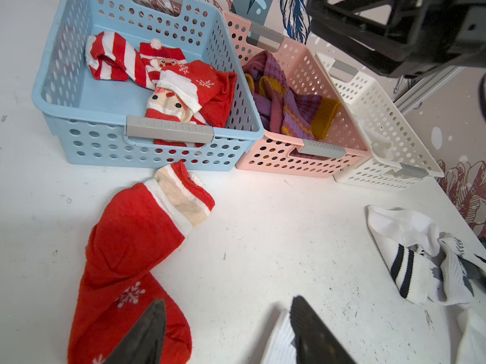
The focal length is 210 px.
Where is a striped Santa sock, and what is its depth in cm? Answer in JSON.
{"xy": [114, 61], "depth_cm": 28.7}
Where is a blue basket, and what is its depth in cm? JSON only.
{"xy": [91, 120], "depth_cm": 16.9}
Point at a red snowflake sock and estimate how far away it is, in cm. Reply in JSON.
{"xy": [149, 216], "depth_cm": 22.1}
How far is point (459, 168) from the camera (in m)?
0.606
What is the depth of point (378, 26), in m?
0.141
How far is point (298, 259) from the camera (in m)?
0.282
